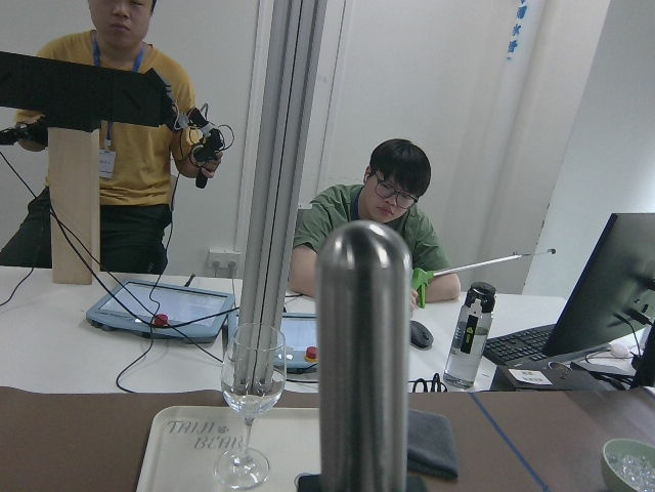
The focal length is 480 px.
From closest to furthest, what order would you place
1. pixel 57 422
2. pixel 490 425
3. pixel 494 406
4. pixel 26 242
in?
pixel 57 422
pixel 490 425
pixel 494 406
pixel 26 242

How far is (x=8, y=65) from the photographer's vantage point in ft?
3.525

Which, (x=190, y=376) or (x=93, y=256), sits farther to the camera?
(x=93, y=256)

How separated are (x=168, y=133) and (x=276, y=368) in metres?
1.336

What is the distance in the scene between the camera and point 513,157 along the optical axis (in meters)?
2.456

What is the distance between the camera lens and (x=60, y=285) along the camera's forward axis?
4.038ft

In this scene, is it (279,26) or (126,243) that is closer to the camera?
(279,26)

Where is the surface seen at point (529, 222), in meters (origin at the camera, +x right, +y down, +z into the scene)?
(0.993, -0.127, 2.345)

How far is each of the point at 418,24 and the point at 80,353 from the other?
2.262 m

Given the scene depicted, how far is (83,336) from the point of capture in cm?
103.0

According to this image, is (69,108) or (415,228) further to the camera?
(415,228)

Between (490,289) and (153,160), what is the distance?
1191 millimetres

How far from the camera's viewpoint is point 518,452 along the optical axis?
0.731 metres

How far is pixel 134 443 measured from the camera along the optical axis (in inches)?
24.62

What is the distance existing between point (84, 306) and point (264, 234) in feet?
2.389

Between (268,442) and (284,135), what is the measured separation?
0.419 meters

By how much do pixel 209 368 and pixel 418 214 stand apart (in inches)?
35.19

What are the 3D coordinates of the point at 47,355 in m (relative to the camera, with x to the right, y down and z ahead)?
(-0.560, 0.212, 0.947)

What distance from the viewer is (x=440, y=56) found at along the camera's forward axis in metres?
2.546

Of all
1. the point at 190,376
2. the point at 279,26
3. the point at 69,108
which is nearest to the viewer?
the point at 279,26

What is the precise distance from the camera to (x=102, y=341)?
3.348 ft

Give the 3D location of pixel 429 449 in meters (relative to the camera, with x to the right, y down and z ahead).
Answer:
(0.146, 0.288, 0.685)

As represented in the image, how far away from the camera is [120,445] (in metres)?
0.618
